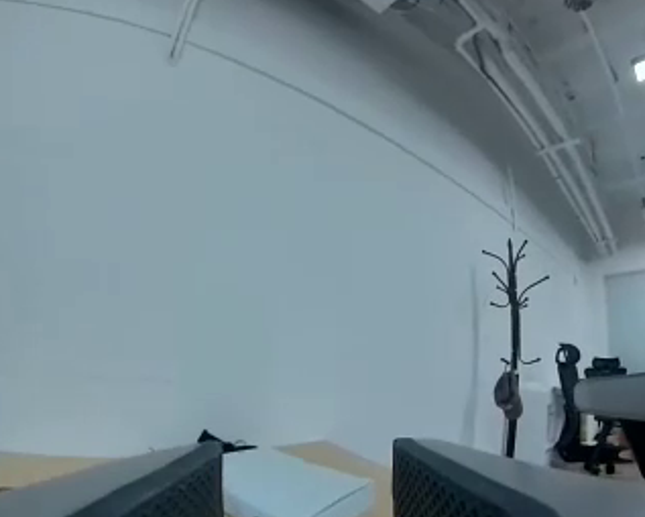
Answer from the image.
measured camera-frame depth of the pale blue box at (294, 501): 1.4 ft.
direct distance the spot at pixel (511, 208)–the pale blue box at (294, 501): 8.6 ft.
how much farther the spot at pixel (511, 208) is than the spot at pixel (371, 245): 3.5 ft.
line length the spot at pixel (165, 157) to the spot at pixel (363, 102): 3.3 ft.
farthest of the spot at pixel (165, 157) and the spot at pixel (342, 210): The spot at pixel (342, 210).
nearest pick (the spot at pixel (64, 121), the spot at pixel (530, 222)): The spot at pixel (64, 121).
